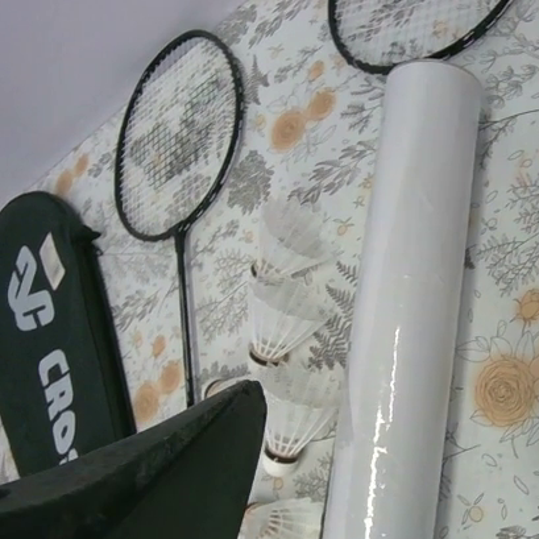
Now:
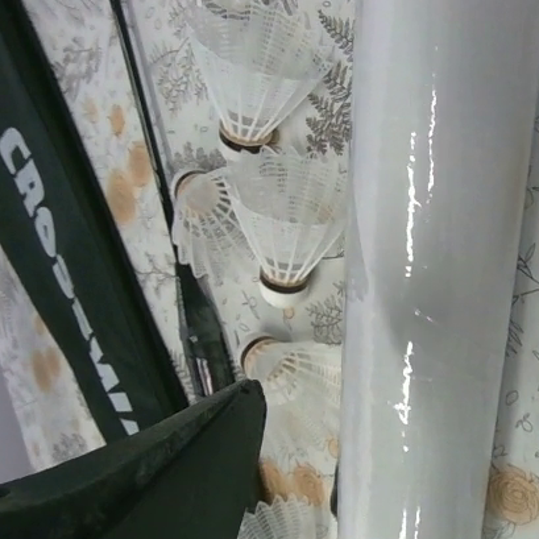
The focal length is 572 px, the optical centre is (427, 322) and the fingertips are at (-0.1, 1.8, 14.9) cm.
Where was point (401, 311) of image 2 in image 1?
[373, 451]
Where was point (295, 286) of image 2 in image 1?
[290, 458]
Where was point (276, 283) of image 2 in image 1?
[276, 454]
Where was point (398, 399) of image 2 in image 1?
[365, 514]
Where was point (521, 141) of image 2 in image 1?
[447, 357]
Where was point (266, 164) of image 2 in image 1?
[281, 373]
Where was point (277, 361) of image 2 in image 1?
[264, 522]
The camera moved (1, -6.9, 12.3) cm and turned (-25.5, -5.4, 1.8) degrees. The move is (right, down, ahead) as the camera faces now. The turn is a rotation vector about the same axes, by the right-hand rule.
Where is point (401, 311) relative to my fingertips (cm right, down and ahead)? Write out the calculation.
Match in image 1: (373, 451)
Lens distortion: small
Without the rotation = (373, 451) rotated by (25.5, 5.4, -1.8) degrees = (428, 193)
Disparity in y = 193 - 311 = -118 px
Pixels from centre = 193 - 322 = -129 px
Depth = (focal length * move down - pixels from centre * move ahead) / disparity = (572 * (-6.9) - (-129) * 12.3) / (-118) = (-3946.8 - (-1586.7)) / (-118) = -2360.1 / (-118) = 20.0 cm
Right of the camera = (x - centre x) * depth / focal length = (401 - 427) * 20.0 / 572 = -0.9 cm
Down from the camera = (y - centre y) * depth / focal length = (311 - 322) * 20.0 / 572 = -0.4 cm
From the fingertips = (right, down, depth) - fingertips = (-0.9, -0.4, 20.0) - (-0.1, 1.8, 14.9) = (-0.8, -2.2, 5.1) cm
Between the fingers? no
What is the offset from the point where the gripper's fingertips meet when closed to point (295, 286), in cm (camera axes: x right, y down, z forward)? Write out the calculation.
Match in image 1: (290, 458)
Lens distortion: small
Without the rotation = (290, 458) rotated by (25.5, 5.4, -1.8) degrees = (348, 202)
Disparity in y = 202 - 286 = -84 px
Pixels from centre = 202 - 322 = -120 px
Depth = (focal length * move down - pixels from centre * move ahead) / disparity = (572 * (-6.9) - (-120) * 12.3) / (-84) = (-3946.8 - (-1476)) / (-84) = -2470.8 / (-84) = 29.4 cm
Right of the camera = (x - centre x) * depth / focal length = (295 - 427) * 29.4 / 572 = -6.8 cm
Down from the camera = (y - centre y) * depth / focal length = (286 - 322) * 29.4 / 572 = -1.9 cm
From the fingertips = (right, down, depth) - fingertips = (-6.8, -1.9, 29.4) - (-0.1, 1.8, 14.9) = (-6.7, -3.7, 14.5) cm
Between the fingers? no
